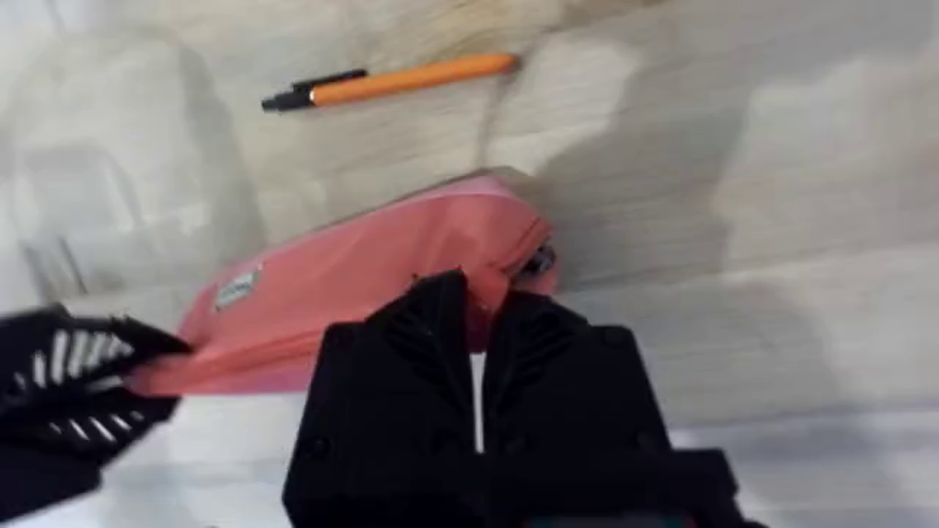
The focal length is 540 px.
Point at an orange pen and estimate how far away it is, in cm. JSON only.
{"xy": [357, 88], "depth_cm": 29.1}
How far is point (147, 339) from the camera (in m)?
0.269
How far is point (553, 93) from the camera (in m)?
0.277
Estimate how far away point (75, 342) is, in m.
0.260
